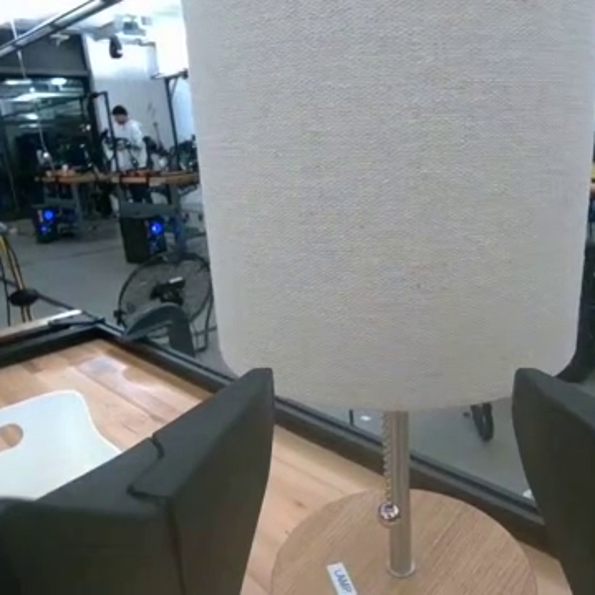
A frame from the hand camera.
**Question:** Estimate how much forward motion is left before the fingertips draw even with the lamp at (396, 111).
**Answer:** 8.6 centimetres in the pointing direction.

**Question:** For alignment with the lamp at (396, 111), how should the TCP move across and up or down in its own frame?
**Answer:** You'd move 0.4 centimetres to the right and 5.2 centimetres up.

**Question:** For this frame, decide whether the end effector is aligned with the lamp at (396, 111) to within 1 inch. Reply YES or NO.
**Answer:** NO

